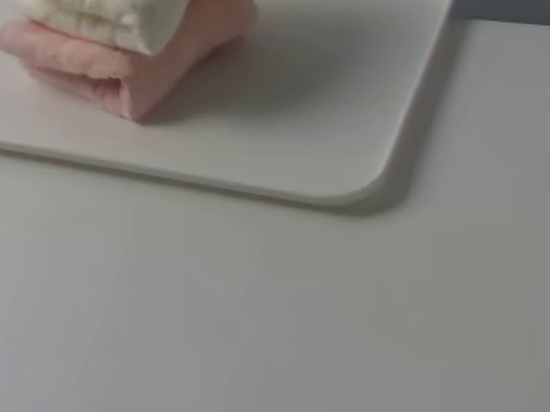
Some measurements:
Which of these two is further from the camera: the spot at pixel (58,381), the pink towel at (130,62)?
the pink towel at (130,62)

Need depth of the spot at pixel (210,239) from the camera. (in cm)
approximately 51.9 cm

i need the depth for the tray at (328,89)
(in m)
approximately 0.616 m

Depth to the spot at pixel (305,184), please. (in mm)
approximately 550 mm

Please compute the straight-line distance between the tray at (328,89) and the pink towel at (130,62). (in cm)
approximately 13.0 cm

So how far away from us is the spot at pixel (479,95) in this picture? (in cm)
approximately 59.3 cm

